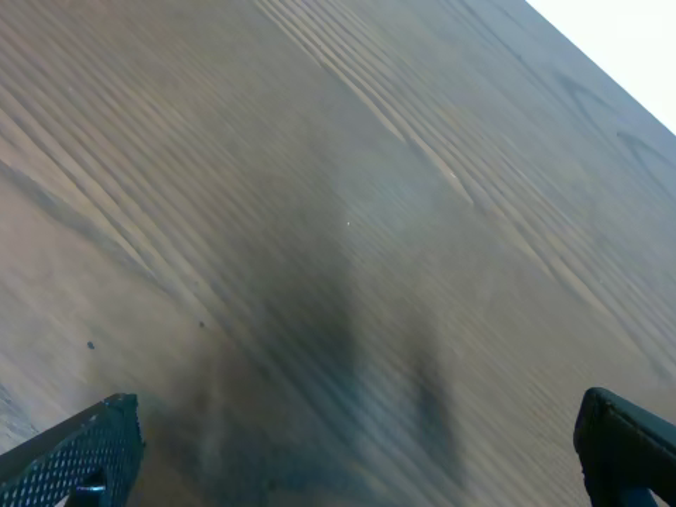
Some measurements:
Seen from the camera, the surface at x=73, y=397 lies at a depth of 16 cm.
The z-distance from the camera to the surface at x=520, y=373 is 25 cm.
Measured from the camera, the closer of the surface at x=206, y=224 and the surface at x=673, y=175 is the surface at x=206, y=224.
